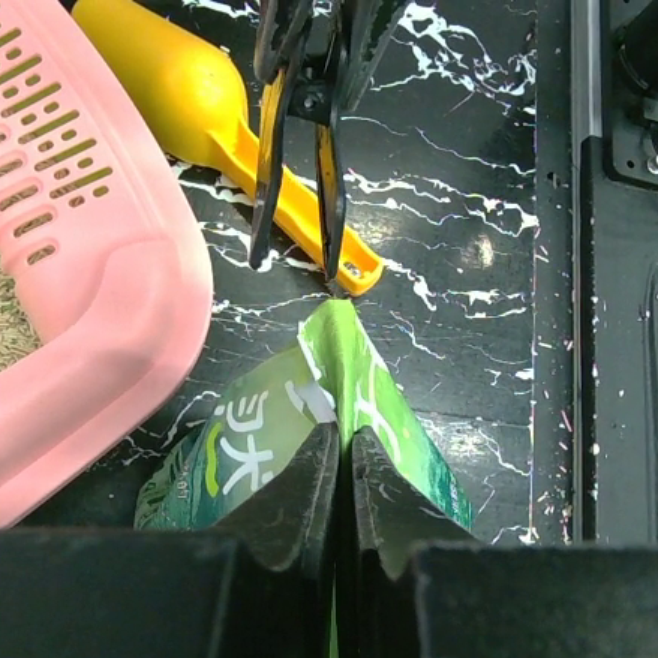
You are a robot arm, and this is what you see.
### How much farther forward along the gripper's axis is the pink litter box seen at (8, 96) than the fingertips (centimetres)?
Around 14.2 cm

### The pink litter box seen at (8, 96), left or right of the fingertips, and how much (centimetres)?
13.2 cm left

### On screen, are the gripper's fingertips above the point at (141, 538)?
Yes

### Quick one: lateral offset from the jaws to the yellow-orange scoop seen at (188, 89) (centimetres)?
8.3 cm left

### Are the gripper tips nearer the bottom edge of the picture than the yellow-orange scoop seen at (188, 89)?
Yes

